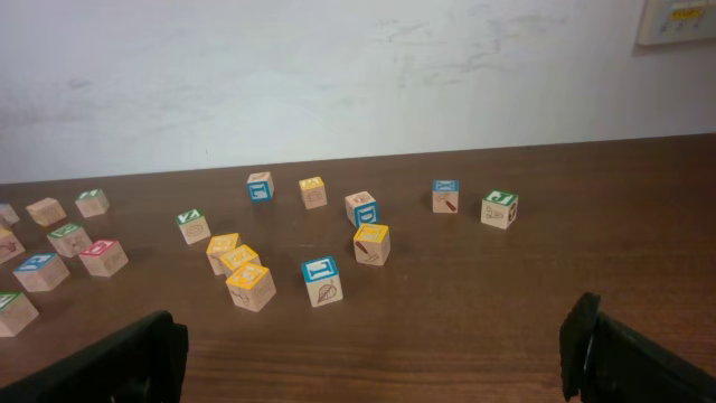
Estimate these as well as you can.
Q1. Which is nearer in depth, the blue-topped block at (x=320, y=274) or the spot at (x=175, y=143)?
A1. The blue-topped block at (x=320, y=274)

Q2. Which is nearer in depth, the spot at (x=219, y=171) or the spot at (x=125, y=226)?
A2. The spot at (x=125, y=226)

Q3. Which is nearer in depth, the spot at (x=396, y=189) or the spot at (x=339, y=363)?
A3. The spot at (x=339, y=363)

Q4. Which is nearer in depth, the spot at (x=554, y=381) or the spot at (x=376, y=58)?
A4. The spot at (x=554, y=381)

